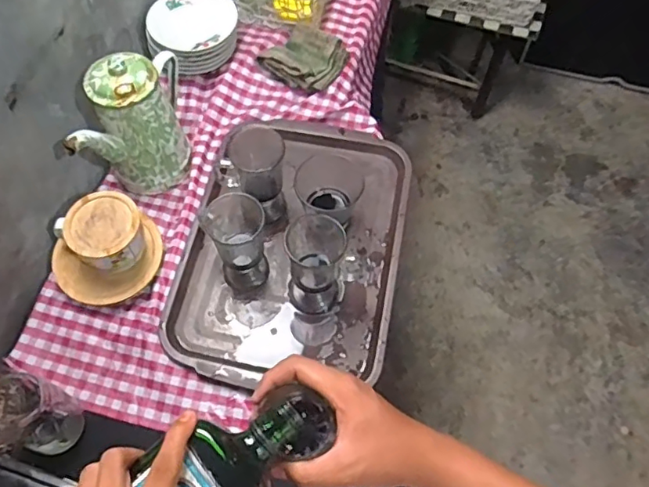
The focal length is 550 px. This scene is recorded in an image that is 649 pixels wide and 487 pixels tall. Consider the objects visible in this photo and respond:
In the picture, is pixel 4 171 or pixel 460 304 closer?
pixel 4 171

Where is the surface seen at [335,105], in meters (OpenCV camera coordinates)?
(0.016, -0.230, 0.927)

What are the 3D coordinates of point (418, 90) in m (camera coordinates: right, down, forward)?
(0.320, -0.530, 1.956)

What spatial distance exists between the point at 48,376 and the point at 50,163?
1.000 feet

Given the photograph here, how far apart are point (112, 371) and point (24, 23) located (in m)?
0.463

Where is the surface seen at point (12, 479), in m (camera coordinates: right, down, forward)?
(-0.257, 0.195, 0.435)

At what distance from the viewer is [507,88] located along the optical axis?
6.579 feet

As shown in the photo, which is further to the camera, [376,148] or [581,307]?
[581,307]

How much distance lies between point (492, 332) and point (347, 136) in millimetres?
879

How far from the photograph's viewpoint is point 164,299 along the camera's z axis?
772 mm

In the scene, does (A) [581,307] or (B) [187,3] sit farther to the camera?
(A) [581,307]

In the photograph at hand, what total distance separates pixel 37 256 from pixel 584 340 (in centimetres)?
139.6

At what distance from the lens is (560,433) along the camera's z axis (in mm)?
1444

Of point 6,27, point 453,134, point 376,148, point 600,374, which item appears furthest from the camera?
point 453,134

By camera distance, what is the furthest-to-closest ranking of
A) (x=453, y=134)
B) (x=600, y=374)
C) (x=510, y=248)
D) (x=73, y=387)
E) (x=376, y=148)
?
1. (x=453, y=134)
2. (x=510, y=248)
3. (x=600, y=374)
4. (x=376, y=148)
5. (x=73, y=387)

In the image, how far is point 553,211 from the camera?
5.843 feet

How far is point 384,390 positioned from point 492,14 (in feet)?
3.399

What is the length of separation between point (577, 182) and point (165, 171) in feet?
4.674

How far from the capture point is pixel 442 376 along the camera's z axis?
1.499 meters

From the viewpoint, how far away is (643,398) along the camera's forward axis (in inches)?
59.37

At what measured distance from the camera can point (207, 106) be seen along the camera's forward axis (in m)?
0.930

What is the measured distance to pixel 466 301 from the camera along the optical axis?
1.612m

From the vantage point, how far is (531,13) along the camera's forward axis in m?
1.514
